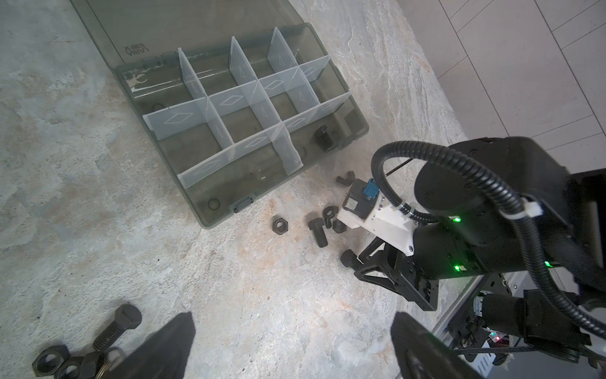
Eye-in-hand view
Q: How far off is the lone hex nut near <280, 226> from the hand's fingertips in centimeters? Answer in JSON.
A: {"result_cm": 22.2}
